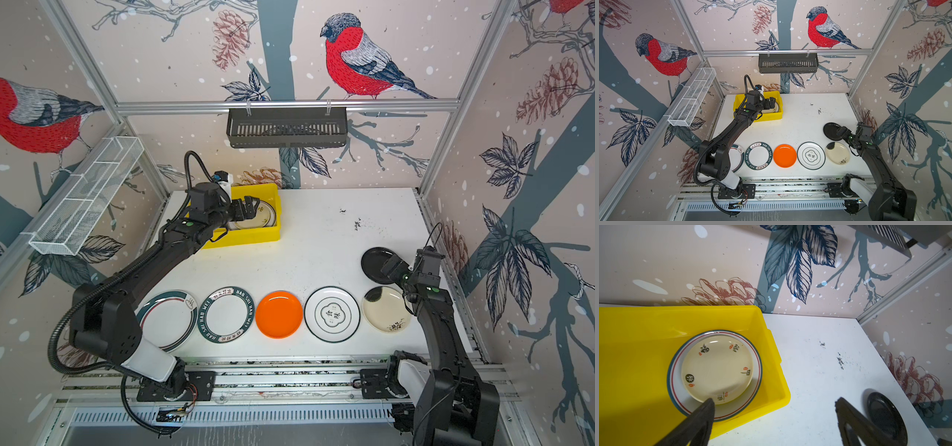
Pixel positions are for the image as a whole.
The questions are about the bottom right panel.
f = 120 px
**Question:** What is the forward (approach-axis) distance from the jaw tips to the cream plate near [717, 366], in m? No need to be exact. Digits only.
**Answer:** 0.18

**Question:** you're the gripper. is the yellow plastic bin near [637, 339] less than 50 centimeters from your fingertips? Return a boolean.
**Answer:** True

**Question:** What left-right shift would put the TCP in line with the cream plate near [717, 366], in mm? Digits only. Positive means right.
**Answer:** -138

